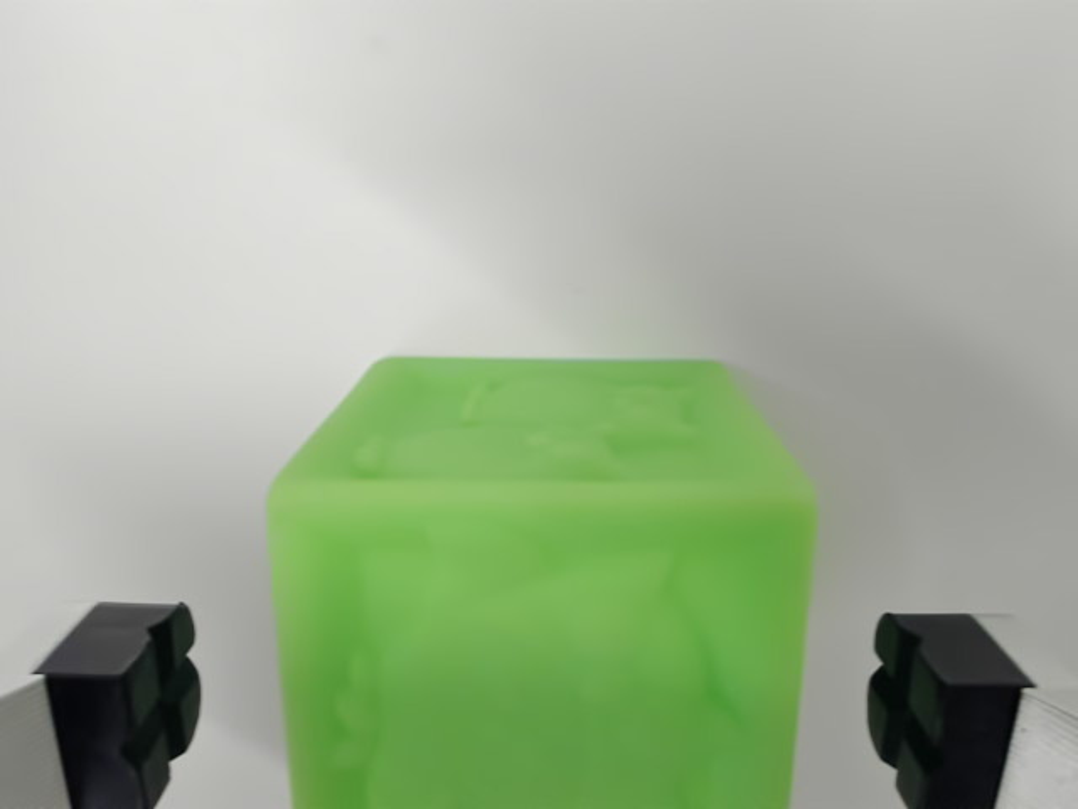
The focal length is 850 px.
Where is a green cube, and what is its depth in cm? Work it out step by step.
Pixel: (544, 560)
Opposite edges: (275, 583), (809, 583)
Size in pixels = 809 - 275 = 534 px
True size ≈ 5.5 cm
Distance = focal length * true size / size in pixels = 850 * 5.5 / 534 = 8.8 cm
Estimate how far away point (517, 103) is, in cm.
12.0
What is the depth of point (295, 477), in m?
0.088
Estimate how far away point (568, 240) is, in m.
0.125
